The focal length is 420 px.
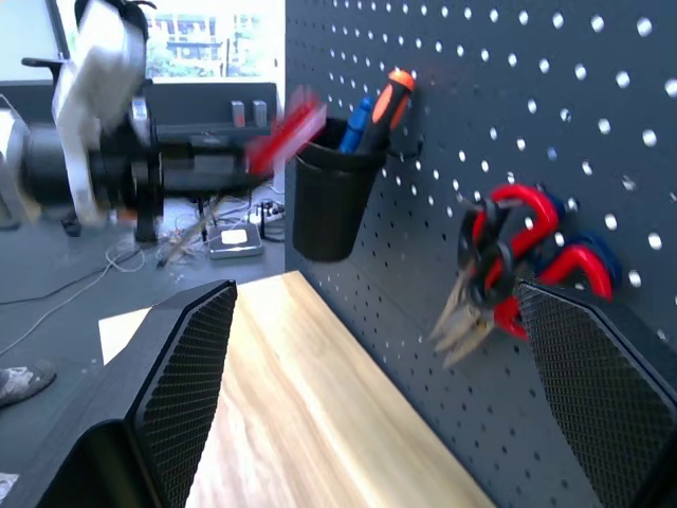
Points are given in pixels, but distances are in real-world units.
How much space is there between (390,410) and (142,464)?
0.441 m

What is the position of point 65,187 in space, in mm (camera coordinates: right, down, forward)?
(-161, -40, 246)

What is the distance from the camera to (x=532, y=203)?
242mm

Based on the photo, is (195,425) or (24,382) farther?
(24,382)

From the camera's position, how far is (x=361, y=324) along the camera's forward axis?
1.790ft

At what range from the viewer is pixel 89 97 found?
0.212 m

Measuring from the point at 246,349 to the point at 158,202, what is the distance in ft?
1.049

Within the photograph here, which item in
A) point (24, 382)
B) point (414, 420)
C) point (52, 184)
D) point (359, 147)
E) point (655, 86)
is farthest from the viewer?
point (24, 382)

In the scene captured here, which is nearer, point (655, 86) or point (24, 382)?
point (655, 86)

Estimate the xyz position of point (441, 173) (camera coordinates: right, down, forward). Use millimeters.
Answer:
(85, -65, 330)

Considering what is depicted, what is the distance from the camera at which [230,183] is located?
0.272 meters

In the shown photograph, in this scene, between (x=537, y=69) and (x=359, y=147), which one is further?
(x=359, y=147)

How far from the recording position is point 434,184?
13.43 inches

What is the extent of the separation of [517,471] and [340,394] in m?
0.207

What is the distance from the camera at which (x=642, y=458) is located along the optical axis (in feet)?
0.210

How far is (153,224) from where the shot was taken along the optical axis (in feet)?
0.889

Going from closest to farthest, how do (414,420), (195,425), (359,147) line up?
(195,425), (359,147), (414,420)

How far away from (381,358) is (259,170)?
1.038ft

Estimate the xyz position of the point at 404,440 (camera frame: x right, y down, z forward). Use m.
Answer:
(0.073, 0.194, 0.435)

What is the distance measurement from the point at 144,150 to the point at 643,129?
27.1cm

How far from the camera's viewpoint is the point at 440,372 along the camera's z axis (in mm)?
401

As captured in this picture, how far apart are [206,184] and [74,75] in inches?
3.57

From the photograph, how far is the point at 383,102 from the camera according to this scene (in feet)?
1.092
